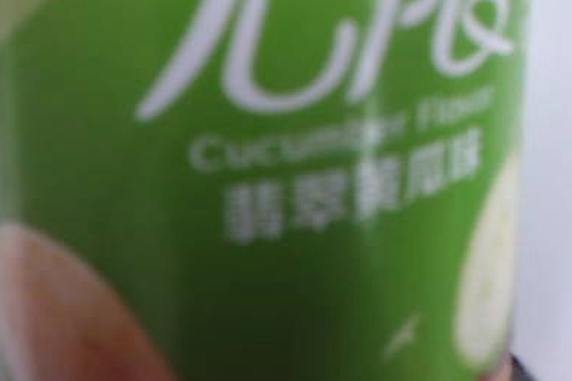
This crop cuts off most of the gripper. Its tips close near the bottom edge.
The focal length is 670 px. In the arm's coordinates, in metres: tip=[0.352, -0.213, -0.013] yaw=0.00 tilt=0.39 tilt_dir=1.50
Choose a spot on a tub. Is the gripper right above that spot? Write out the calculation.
Tub: pixel (252, 33)
Going straight down, the gripper lands at: (282, 272)
Error right in the image ≈ -0.001 m
Error up in the image ≈ 0.047 m
Image right, in the arm's axes = (cos(yaw), sin(yaw)) = (cos(0.00), sin(0.00)) = (1.000, 0.000)
Image up, in the arm's axes = (-sin(yaw), cos(yaw)) = (0.000, 1.000)
Move = error right × image right + error up × image up = -0.001 × (1.000, 0.000) + 0.047 × (0.000, 1.000) = (-0.001, 0.047) m
New position = tip + move = (0.352, -0.213) + (-0.001, 0.047) = (0.351, -0.166) m
Distance to move = √((-0.001)² + 0.047²) = 0.047 m
Lined up (within 0.02 m)? 0.047 ≥ 0.02, so no
